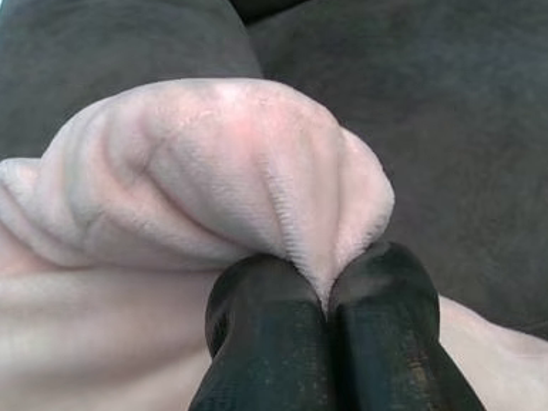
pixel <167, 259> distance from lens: 10.2 cm.
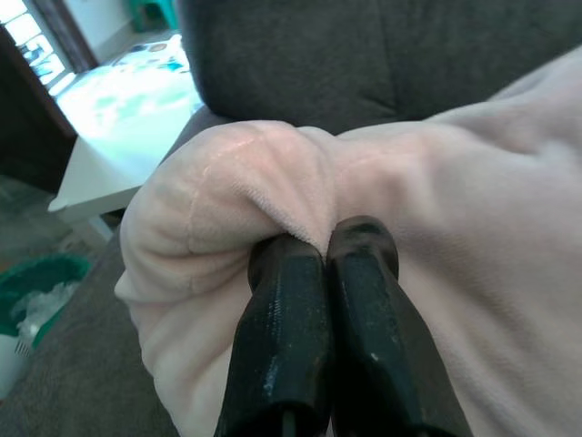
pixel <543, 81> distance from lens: 11.6 cm.
